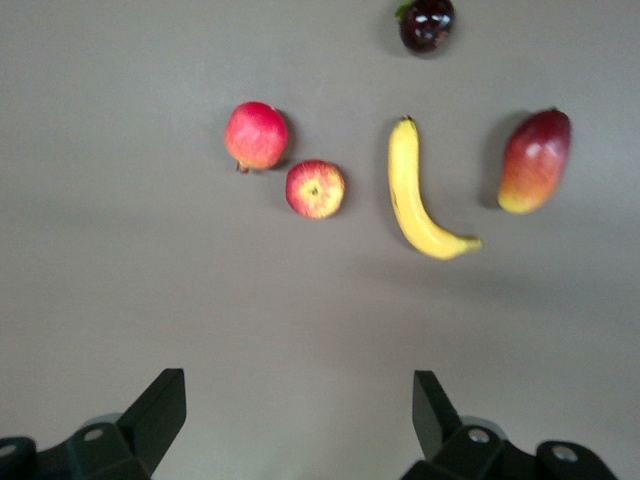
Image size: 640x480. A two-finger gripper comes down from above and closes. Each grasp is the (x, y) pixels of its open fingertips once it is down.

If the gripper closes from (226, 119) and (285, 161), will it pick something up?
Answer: Yes

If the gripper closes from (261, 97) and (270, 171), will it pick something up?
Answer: Yes

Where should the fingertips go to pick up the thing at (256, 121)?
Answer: [[256, 174], [259, 98]]

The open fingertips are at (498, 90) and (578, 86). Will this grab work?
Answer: No

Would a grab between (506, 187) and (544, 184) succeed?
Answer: No

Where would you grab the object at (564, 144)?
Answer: [[494, 165], [568, 162]]

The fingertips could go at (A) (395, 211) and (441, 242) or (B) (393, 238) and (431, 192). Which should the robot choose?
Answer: B

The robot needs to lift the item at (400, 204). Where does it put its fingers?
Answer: [[387, 218], [427, 194]]

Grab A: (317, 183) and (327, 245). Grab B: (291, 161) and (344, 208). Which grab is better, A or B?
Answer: B

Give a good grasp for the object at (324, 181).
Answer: [[294, 159], [338, 215]]

